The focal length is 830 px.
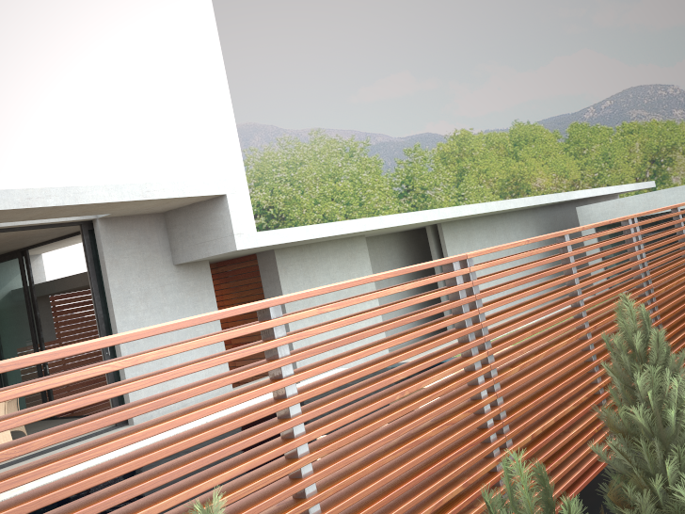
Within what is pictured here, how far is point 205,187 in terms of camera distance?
12887 millimetres

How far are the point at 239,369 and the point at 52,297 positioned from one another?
15811 mm

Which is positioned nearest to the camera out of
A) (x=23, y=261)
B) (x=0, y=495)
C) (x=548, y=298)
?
(x=548, y=298)

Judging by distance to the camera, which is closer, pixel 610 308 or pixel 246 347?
pixel 246 347

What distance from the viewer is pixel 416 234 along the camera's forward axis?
23.9m

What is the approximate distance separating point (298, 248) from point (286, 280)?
81 cm

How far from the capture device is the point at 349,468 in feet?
13.1

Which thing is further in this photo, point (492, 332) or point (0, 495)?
point (0, 495)

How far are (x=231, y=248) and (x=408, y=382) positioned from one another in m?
9.07

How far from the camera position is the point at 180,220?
13.9 meters

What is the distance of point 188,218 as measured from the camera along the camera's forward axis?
13.8m

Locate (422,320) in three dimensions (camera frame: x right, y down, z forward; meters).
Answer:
(2.18, 1.75, 23.36)

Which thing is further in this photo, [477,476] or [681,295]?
[681,295]

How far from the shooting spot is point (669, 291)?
29.1ft

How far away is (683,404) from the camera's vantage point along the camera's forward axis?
5.08m

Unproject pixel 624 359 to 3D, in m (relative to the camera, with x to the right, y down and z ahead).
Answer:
(1.64, 0.59, 5.00)

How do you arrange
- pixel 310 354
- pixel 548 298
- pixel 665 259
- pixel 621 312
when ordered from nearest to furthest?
pixel 310 354, pixel 621 312, pixel 548 298, pixel 665 259

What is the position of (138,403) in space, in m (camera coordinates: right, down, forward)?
(-0.74, 0.53, 3.00)

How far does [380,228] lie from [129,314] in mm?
5742

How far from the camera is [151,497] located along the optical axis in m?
3.04

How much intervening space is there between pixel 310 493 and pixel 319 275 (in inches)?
543

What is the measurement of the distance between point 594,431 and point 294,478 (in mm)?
3356

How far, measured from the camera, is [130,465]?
2852mm
